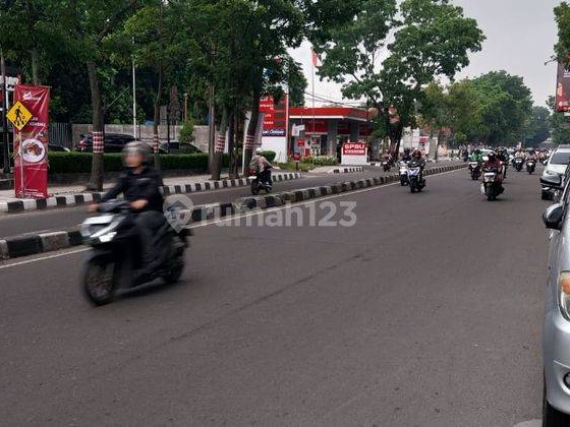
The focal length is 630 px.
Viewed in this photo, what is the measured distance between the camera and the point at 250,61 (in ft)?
75.2

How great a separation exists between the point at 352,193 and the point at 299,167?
18.8m

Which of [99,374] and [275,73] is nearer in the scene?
[99,374]

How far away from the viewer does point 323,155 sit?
57122 millimetres

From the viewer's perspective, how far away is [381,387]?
4118mm

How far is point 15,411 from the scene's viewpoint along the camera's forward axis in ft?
11.9

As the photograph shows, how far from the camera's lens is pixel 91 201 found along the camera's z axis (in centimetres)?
1733

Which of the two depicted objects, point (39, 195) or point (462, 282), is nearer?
point (462, 282)

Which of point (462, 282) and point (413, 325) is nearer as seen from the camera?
point (413, 325)

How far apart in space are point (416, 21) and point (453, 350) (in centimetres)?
4512

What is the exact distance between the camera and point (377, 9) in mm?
46936

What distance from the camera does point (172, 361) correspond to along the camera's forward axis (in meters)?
4.52

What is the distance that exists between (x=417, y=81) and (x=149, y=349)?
44.9 meters

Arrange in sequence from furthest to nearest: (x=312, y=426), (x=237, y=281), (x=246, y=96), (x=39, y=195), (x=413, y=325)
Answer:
(x=246, y=96), (x=39, y=195), (x=237, y=281), (x=413, y=325), (x=312, y=426)

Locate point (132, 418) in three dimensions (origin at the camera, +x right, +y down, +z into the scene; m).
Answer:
(-0.86, 1.16, 3.56)

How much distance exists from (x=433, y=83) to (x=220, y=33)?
180 ft

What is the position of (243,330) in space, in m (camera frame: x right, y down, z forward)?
(-0.35, 0.99, 5.31)

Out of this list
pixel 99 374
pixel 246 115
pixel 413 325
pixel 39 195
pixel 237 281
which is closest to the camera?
pixel 99 374

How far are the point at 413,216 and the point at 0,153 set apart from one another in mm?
16701

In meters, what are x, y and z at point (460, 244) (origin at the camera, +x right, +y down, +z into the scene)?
(2.79, 0.49, 10.21)

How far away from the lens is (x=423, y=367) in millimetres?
4516

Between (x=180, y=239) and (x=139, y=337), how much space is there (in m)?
2.36

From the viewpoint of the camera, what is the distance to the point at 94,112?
62.7ft
